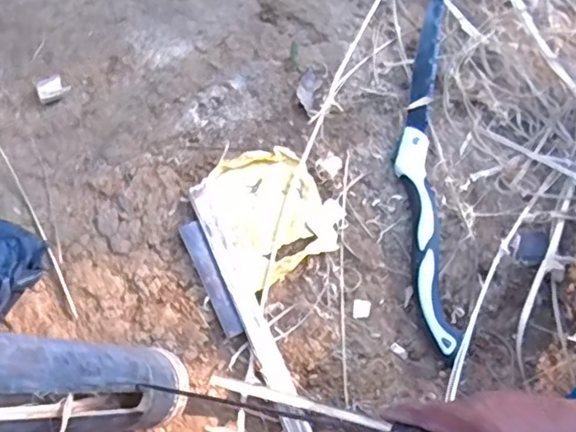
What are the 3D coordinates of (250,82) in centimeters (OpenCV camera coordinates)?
(-6.0, -21.5, 92.4)

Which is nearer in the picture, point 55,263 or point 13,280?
point 13,280

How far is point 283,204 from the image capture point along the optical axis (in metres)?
0.825

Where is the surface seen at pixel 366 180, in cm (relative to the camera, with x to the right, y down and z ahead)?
(11.4, -5.1, 84.9)

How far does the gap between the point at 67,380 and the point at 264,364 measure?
29.1 centimetres

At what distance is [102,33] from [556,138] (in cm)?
73.3

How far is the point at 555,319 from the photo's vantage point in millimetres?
774

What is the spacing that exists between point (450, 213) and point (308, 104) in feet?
0.902

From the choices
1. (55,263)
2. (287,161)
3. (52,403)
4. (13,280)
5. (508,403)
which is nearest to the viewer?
(508,403)

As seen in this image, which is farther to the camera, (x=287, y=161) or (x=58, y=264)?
(x=287, y=161)

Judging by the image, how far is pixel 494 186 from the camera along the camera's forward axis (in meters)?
0.855

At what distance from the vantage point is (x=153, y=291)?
2.498 ft

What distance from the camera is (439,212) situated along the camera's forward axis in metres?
0.822

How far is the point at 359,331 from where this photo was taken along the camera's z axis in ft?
2.492

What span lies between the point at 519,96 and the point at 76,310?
0.722m

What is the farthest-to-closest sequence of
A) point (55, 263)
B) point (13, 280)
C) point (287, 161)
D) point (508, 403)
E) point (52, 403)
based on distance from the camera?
point (287, 161) → point (55, 263) → point (13, 280) → point (52, 403) → point (508, 403)

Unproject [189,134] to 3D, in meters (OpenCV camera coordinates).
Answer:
(-0.150, -0.124, 0.877)

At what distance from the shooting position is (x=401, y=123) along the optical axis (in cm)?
88.7

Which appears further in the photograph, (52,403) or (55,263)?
(55,263)

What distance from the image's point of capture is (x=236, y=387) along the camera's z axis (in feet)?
2.294

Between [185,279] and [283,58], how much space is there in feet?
1.342

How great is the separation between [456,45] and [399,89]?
0.126 m

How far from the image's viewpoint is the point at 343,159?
87.0 centimetres
